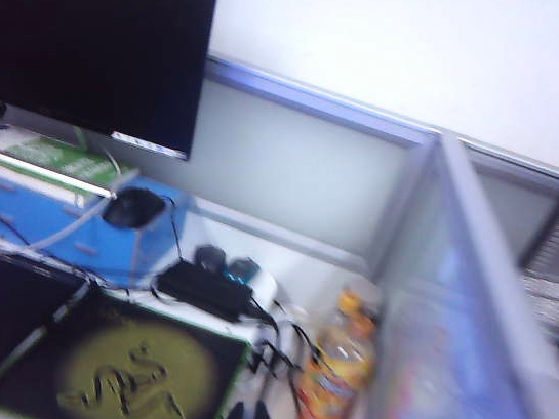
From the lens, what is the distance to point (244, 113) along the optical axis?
859mm

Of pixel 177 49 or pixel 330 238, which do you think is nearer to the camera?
pixel 177 49

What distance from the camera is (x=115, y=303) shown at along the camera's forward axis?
30.20 inches

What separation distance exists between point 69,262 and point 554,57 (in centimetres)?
85.8

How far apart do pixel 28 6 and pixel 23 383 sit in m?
0.581

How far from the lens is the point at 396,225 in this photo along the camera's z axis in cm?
83.8

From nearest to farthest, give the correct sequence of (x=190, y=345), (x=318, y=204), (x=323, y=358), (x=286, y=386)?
1. (x=323, y=358)
2. (x=190, y=345)
3. (x=286, y=386)
4. (x=318, y=204)

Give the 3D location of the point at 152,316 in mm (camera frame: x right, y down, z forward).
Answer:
(-207, 174, 761)

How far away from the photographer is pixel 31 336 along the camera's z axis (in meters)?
0.662

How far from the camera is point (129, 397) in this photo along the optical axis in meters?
0.618

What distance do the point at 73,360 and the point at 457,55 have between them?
736 mm

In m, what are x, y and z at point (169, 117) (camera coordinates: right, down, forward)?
(-0.184, -0.154, 0.792)

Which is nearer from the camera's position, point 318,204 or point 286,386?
point 286,386

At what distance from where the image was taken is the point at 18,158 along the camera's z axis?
833mm

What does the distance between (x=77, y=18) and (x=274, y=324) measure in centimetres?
59.9

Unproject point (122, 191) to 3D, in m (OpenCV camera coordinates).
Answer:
(-0.267, -0.031, 0.804)

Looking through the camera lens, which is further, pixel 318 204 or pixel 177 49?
pixel 318 204

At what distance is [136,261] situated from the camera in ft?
2.589

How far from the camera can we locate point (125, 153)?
947 mm

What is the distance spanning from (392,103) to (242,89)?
262mm

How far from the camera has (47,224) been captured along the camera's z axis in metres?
0.798

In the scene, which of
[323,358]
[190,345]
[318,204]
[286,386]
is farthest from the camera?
[318,204]

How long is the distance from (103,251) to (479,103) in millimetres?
672
